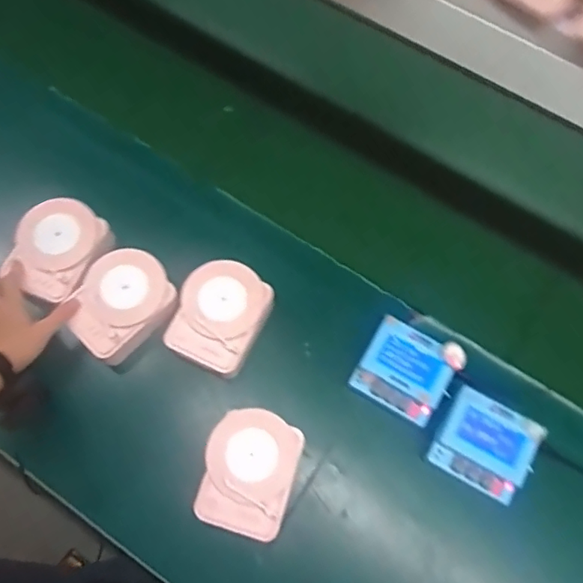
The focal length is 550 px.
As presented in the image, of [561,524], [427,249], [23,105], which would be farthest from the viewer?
[23,105]

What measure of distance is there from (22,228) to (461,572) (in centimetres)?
67.6

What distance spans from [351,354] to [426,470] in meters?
0.162

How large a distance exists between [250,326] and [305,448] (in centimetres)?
16.3

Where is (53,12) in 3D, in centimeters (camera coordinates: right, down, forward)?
(-49.0, -57.5, 113.5)

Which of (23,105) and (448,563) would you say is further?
(23,105)

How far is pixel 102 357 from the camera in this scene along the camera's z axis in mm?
670

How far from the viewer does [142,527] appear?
0.651m

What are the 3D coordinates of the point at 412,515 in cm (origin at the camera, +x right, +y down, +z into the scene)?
(14.2, 26.3, 64.8)

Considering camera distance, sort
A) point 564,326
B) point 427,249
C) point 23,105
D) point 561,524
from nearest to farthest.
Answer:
point 561,524 < point 564,326 < point 427,249 < point 23,105

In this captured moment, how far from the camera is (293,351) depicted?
722 mm

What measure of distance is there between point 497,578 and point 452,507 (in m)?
0.089

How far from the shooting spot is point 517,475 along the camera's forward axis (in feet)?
2.066

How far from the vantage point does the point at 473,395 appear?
2.147 feet

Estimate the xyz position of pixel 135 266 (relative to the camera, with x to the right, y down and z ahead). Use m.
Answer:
(-0.197, -0.032, 0.696)

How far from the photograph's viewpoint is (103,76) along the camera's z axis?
1.253 metres

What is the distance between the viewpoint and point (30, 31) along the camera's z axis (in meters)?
1.166

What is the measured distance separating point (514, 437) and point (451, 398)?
81mm

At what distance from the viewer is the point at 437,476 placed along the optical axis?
649mm

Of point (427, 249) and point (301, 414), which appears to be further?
point (427, 249)

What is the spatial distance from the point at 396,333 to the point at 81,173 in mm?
1077

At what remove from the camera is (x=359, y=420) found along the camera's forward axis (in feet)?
2.203
